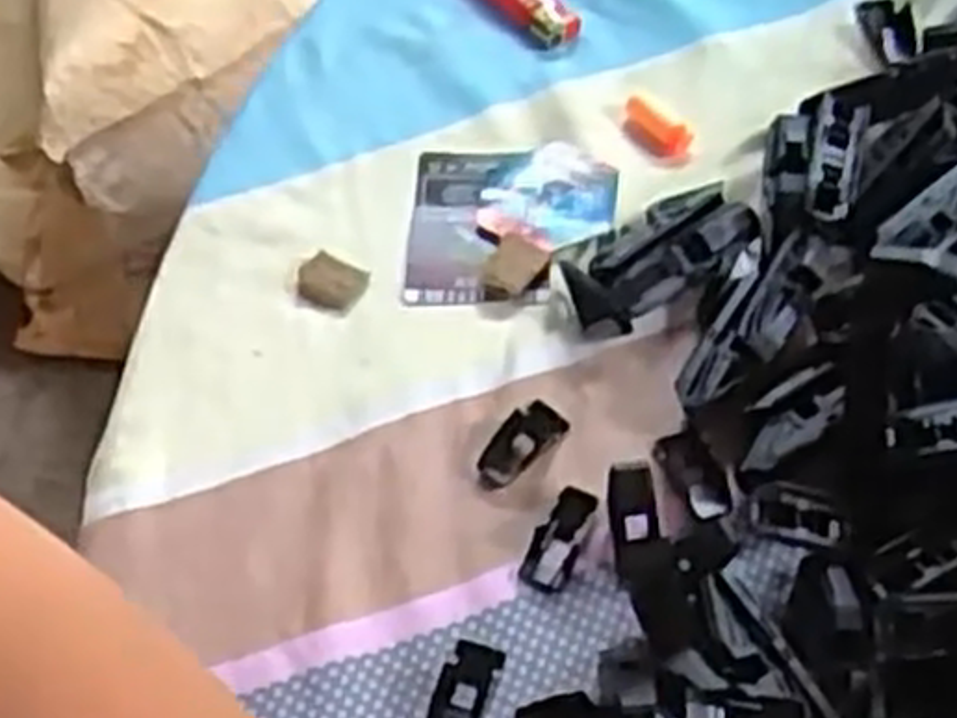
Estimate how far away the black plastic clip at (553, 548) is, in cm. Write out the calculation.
Opposite edges: (581, 489), (536, 592)
Physical span ~ 4.2 cm
Apparent span = sqrt((581 - 536)**2 + (592 - 489)**2) = 112 px
Focal length ~ 1400 px
Distance from the camera = focal length * physical span / apparent span = 1400 * 4.2 / 112 = 52.5 cm
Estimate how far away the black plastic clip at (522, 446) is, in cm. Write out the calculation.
Opposite edges: (554, 409), (478, 486)
Physical span ~ 4.2 cm
Apparent span = sqrt((554 - 478)**2 + (486 - 409)**2) = 108 px
Distance from the camera = focal length * physical span / apparent span = 1400 * 4.2 / 108 = 54.4 cm
